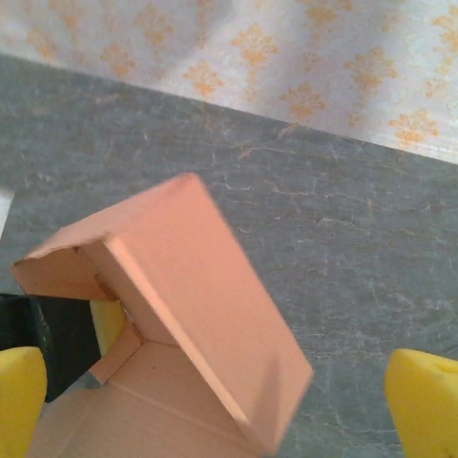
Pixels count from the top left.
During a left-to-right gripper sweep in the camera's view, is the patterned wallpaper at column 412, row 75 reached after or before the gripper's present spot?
after
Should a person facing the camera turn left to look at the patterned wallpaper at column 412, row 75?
yes
